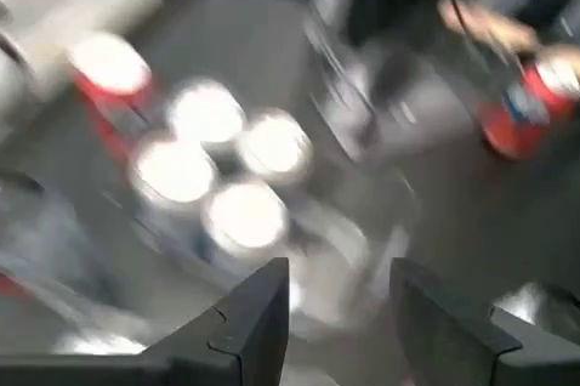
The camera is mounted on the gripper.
- Judging by the image, how wide do you think the red can at pixel (540, 100) is? [cm] Return JSON.
- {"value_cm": 7.9}
